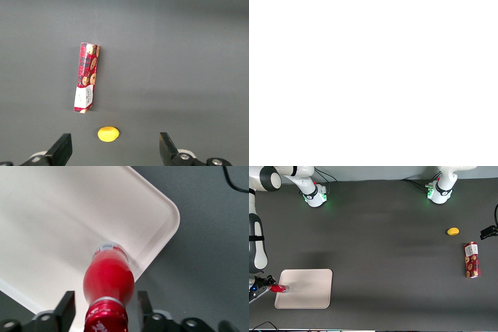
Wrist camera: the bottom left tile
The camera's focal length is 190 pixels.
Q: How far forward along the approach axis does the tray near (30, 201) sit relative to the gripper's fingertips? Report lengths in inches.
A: 5.0 in ahead.
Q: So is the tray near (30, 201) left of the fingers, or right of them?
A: I'm going with left.
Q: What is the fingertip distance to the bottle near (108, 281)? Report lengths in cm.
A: 1.5 cm in a straight line.
